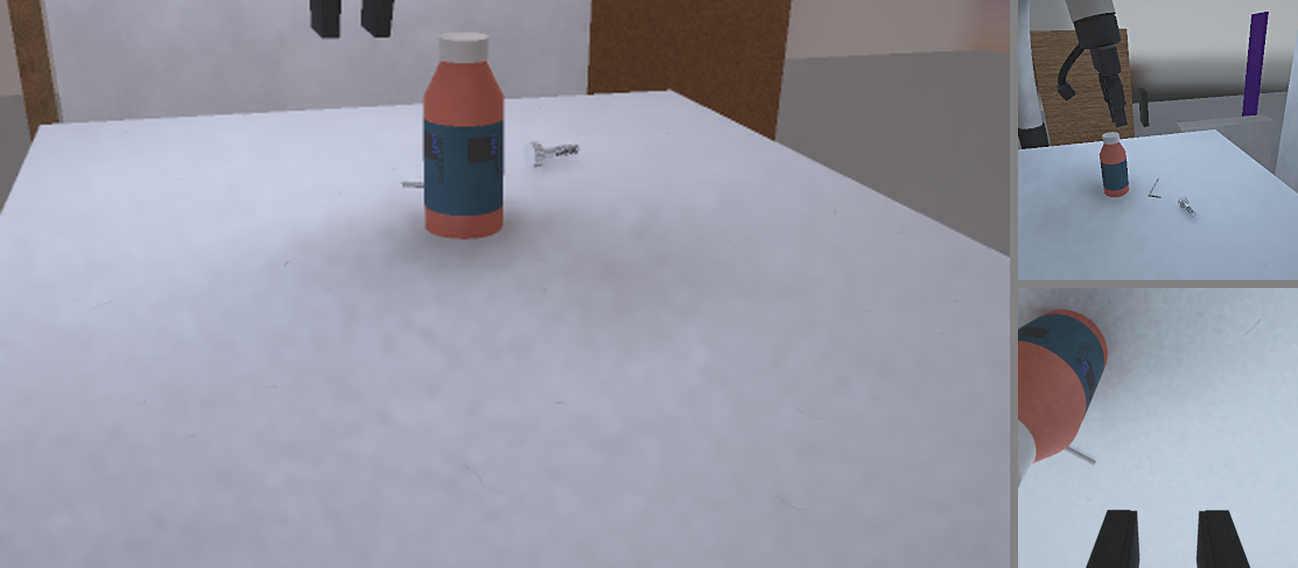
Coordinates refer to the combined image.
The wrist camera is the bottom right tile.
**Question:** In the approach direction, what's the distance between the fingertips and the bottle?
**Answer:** 1.6 centimeters

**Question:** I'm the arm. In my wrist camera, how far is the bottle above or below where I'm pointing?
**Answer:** 4.7 centimeters up

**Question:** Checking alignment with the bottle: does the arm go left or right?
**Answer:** left

